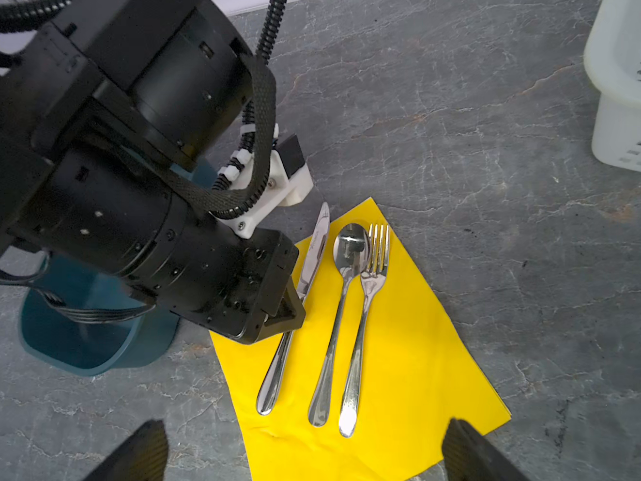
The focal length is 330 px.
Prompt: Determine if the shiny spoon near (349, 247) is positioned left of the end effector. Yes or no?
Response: No

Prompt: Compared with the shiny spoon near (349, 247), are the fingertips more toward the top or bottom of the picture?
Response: The fingertips are closer to the bottom edge than the shiny spoon near (349, 247).

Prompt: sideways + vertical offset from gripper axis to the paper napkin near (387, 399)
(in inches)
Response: Go 2.7 in to the right and 4.9 in down.

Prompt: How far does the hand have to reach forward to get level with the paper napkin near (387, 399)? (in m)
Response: Something like 0.117 m.

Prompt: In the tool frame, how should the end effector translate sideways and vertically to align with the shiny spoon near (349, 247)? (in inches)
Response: To center the shiny spoon near (349, 247) on the tool axis, the gripper moves 1.8 in to the right and 1.6 in down.

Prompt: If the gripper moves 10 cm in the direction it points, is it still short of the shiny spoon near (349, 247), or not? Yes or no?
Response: Yes

